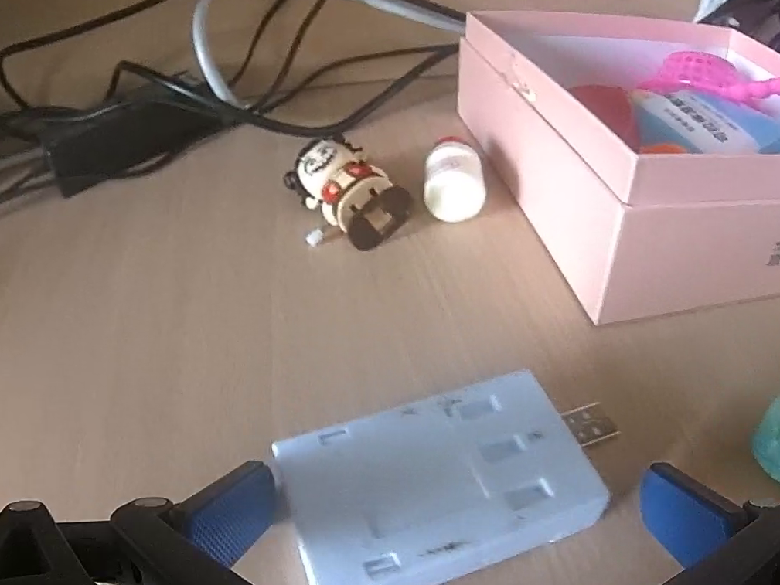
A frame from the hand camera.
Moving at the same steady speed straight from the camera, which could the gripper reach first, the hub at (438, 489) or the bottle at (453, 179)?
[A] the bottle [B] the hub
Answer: [B] the hub
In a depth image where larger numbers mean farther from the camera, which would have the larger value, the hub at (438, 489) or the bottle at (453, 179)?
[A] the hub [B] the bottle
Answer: [B] the bottle
